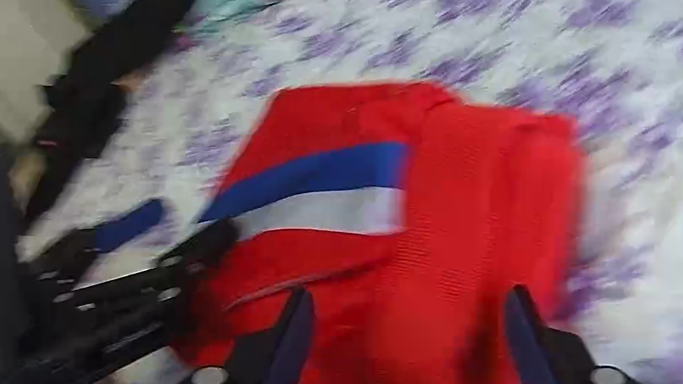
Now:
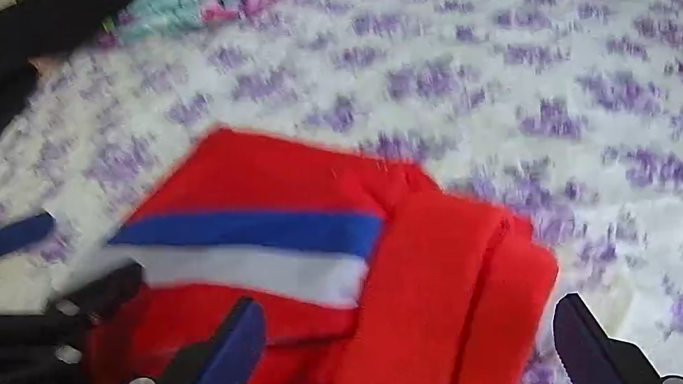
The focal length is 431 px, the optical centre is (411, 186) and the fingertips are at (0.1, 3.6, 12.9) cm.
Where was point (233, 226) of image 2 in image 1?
[291, 178]
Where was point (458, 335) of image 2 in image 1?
[478, 250]
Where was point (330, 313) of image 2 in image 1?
[369, 240]
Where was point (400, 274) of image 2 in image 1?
[422, 196]
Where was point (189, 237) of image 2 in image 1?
[261, 196]
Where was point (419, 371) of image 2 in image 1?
[443, 292]
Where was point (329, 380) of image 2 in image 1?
[371, 307]
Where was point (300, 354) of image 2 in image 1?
[350, 281]
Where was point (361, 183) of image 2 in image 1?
[383, 115]
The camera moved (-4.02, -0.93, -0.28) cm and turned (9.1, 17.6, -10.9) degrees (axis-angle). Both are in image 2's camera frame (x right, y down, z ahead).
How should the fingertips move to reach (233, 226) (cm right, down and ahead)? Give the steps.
In image 1: (291, 178)
Lens distortion: small
Without the rotation = (291, 178) rotated by (-9.1, -17.6, 10.9) degrees = (126, 211)
Parallax in x = 126 − 233 = -107 px
Pixels from centre = 126 − 411 = -285 px
Depth = (focal length × move right − pixels from centre × move ahead) ÷ parallax = (431 × (-4.02) − (-285) × (-0.28)) ÷ (-107) = (-1732.62 − 79.8) ÷ (-107) = -1812.42 ÷ (-107) = 16.9 cm
Right of the camera ≈ -7.5 cm
Down from the camera ≈ 1.7 cm
From the fingertips = (right, down, depth) − fingertips = (-7.5, 1.7, 16.9) − (0.1, 3.6, 12.9) = (-7.6, -1.9, 4.0) cm
If I closed now, would that point be between the fingertips? no
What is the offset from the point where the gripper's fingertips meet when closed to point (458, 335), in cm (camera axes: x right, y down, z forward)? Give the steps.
In image 1: (478, 250)
Lens distortion: small
Without the rotation = (478, 250) rotated by (-9.1, -17.6, 10.9) degrees = (324, 322)
Parallax in x = 324 − 458 = -134 px
Pixels from centre = 324 − 411 = -87 px
Depth = (focal length × move right − pixels from centre × move ahead) ÷ parallax = (431 × (-4.02) − (-87) × (-0.28)) ÷ (-134) = (-1732.62 − 24.36) ÷ (-134) = -1756.98 ÷ (-134) = 13.1 cm
Right of the camera ≈ 1.5 cm
Down from the camera ≈ 4.7 cm
From the fingertips = (right, down, depth) − fingertips = (1.5, 4.7, 13.1) − (0.1, 3.6, 12.9) = (1.4, 1.1, 0.2) cm
If I closed now, would that point be between the fingertips? maybe
